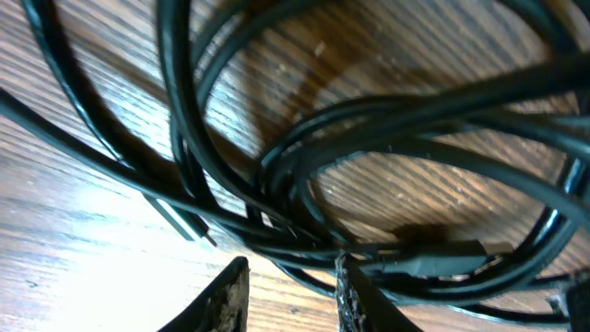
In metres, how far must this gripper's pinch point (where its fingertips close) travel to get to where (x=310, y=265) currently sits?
0.02

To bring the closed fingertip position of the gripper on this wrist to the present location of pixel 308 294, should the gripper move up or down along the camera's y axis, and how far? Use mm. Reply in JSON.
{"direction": "down", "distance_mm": 29}

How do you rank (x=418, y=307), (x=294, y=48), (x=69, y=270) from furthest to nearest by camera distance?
(x=418, y=307)
(x=69, y=270)
(x=294, y=48)

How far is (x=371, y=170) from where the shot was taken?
9.8 cm

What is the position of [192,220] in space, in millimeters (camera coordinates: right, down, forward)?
(-37, 19, 106)

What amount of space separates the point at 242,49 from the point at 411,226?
0.09 meters

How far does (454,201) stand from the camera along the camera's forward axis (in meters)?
0.11

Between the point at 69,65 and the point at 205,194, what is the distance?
50 mm

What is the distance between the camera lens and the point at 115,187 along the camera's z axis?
0.10m

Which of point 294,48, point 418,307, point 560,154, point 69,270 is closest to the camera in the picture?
point 294,48

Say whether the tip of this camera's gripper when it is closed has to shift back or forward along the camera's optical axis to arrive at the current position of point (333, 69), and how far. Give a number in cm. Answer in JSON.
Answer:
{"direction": "back", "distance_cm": 1.8}

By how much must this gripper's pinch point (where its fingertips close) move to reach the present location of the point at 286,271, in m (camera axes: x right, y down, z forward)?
(-0.003, 0.010, 0.030)

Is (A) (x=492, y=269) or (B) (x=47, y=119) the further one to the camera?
(A) (x=492, y=269)

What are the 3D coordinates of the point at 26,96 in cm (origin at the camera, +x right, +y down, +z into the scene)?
(-7.2, -1.9, 8.0)

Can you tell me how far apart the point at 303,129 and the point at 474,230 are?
0.09m

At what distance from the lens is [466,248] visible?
11.1cm

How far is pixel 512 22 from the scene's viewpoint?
7.1cm

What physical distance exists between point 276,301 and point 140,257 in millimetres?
68

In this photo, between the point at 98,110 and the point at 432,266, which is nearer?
the point at 98,110

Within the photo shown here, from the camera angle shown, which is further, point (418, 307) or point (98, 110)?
point (418, 307)

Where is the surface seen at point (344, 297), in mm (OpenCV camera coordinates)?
(13, 36, 81)

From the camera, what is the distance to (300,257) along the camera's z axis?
0.375 ft

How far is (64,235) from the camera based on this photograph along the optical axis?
0.380 ft

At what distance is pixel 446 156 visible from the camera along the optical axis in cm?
7.9

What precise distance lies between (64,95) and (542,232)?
15.7 cm

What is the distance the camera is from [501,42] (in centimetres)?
7.3
